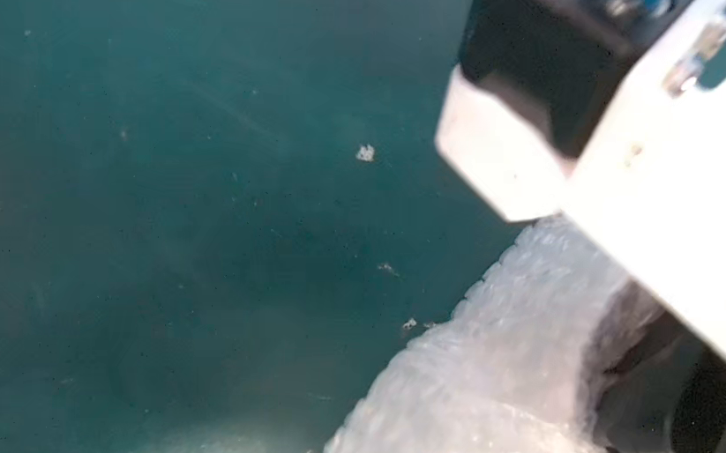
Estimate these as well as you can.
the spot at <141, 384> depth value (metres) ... 0.185
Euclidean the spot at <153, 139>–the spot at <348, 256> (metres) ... 0.067
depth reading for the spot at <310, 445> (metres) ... 0.196
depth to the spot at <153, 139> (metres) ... 0.190
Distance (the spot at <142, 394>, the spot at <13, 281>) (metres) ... 0.044
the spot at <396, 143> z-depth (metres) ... 0.212
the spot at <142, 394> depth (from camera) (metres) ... 0.185
